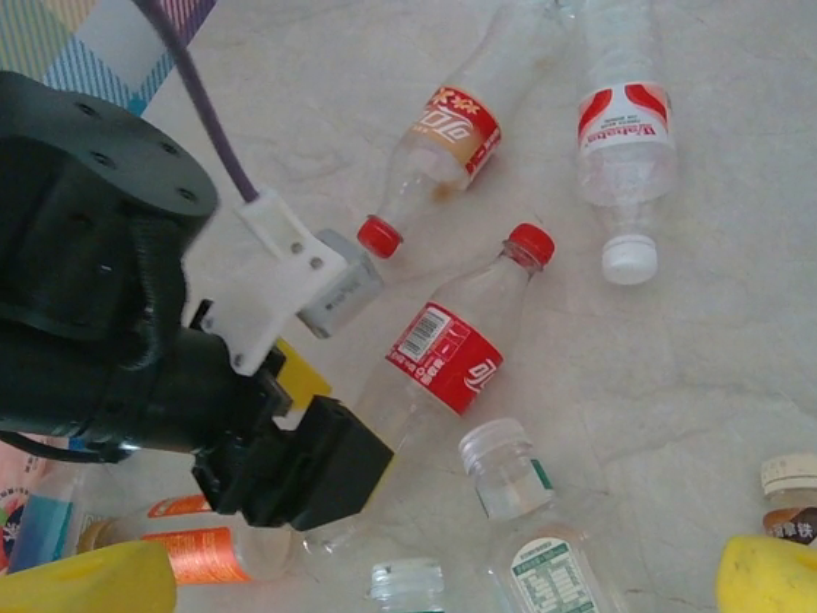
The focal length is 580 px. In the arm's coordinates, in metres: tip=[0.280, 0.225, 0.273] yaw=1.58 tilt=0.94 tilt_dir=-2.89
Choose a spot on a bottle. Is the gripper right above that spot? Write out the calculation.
Bottle: at (626, 156)
Where the gripper would land: (577, 603)
Error right in the picture: about 0.058 m
Error up in the picture: about 0.248 m
Picture right, in the arm's axes = (cos(yaw), sin(yaw)) = (cos(1.58), sin(1.58)) = (-0.009, 1.000)
Picture up, in the arm's axes = (-sin(yaw), cos(yaw)) = (-1.000, -0.009)
Move = error right * picture right + error up * picture up = 0.058 * (-0.009, 1.000) + 0.248 * (-1.000, -0.009) = (-0.249, 0.056) m
New position = tip + move = (0.280, 0.225) + (-0.249, 0.056) = (0.031, 0.281) m
Length of the move = sqrt((-0.249)^2 + 0.056^2) = 0.255 m
Lined up (within 0.02 m)? 0.255 >= 0.02, so no
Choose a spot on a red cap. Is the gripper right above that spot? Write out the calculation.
Red cap: at (380, 240)
Where the gripper would land: (577, 603)
Error right in the picture: about -0.114 m
Error up in the picture: about 0.243 m
Picture right, in the arm's axes = (cos(yaw), sin(yaw)) = (cos(1.58), sin(1.58)) = (-0.009, 1.000)
Picture up, in the arm's axes = (-sin(yaw), cos(yaw)) = (-1.000, -0.009)
Move = error right * picture right + error up * picture up = -0.114 * (-0.009, 1.000) + 0.243 * (-1.000, -0.009) = (-0.242, -0.116) m
New position = tip + move = (0.280, 0.225) + (-0.242, -0.116) = (0.038, 0.109) m
Length of the move = sqrt((-0.242)^2 + (-0.116)^2) = 0.268 m
Lined up (within 0.02 m)? 0.268 >= 0.02, so no
